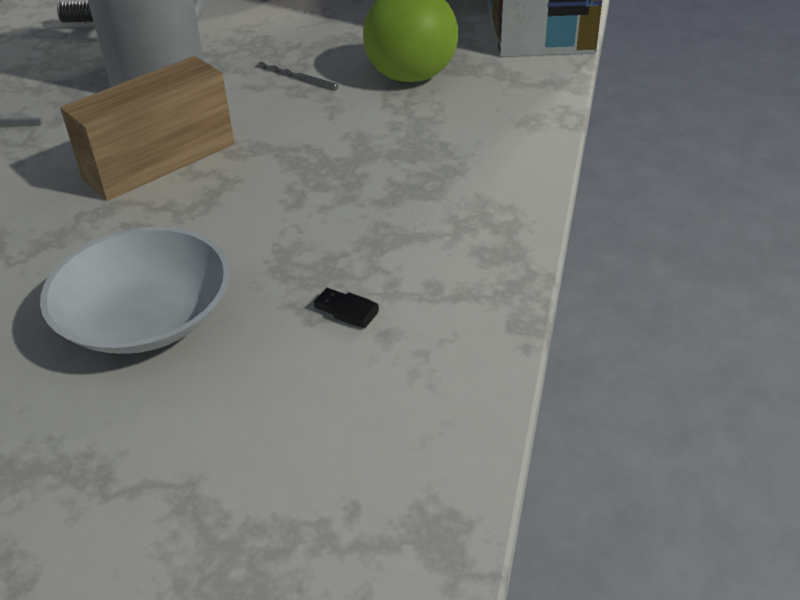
If you measured from the camera, how much farther would the block located at (149, 126) be than the USB stick located at (347, 307)?
[A] 3.2 in
[B] 6.3 in
Answer: A
Estimate how far from the lens the bowl located at (135, 289) is.
[A] 9.0 in
[B] 35.4 in
[C] 17.8 in
Answer: C
Looking from the camera, how much further away is the spot at (130, 14) than the spot at (128, 261)?
[A] 4.1 in
[B] 8.8 in
[C] 18.8 in
[D] 1.9 in
Answer: A
Using depth, how far is the USB stick located at (347, 307) from the bowl located at (135, 289)?
[A] 6.9 in
[B] 4.3 in
Answer: B
the spot at (151, 128) vs the spot at (798, 315), which is further away
[A] the spot at (798, 315)
[B] the spot at (151, 128)
Answer: A
what depth is the spot at (206, 401) at
[A] 24.5 in
[B] 15.8 in
[C] 10.2 in
[D] 6.5 in
Answer: B
Could you tell me how far apart the spot at (128, 261) and the block located at (149, 126) really are?
[A] 1.9 in
[B] 7.3 in
[C] 14.3 in
[D] 3.8 in
Answer: D
